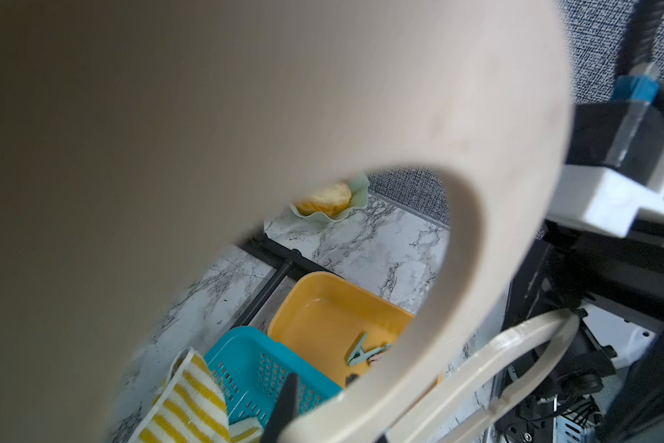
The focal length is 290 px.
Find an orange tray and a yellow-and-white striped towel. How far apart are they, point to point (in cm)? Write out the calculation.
Orange tray: pixel (328, 309), depth: about 50.2 cm
Yellow-and-white striped towel: pixel (185, 442), depth: about 27.9 cm
Offset in the image plane: about 15.9 cm
Depth offset = 50.2 - 27.9 = 22.3 cm
Distance = sqrt(offset in the image plane^2 + depth offset^2) = sqrt(15.9^2 + 22.3^2) = 27.4 cm
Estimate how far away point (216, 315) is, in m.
0.479
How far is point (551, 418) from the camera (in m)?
0.419
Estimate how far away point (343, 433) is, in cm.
6.1
